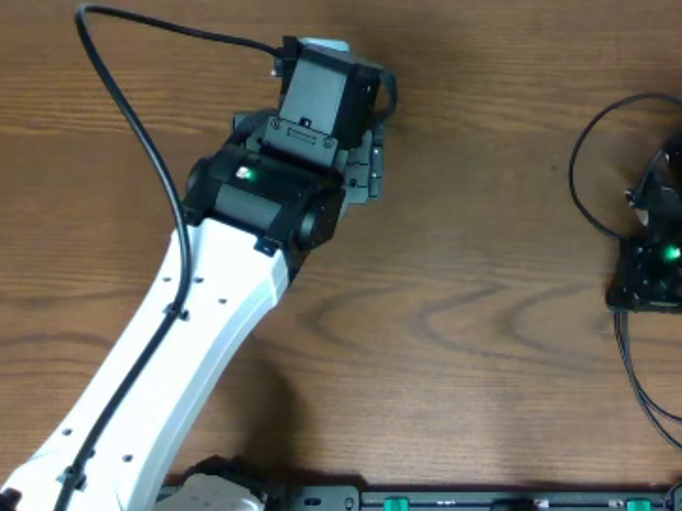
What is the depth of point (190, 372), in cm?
45.2
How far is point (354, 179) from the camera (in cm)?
69.6
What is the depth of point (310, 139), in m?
0.559
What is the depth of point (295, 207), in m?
0.504
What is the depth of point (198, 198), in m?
0.504
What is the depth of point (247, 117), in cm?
69.2
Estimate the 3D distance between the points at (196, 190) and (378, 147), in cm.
23.4
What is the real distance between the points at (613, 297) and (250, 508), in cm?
40.3
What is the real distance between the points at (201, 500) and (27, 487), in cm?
24.2
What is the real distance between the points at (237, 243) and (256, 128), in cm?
20.4
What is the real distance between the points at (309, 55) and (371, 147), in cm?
15.1
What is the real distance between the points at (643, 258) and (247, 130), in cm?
37.6
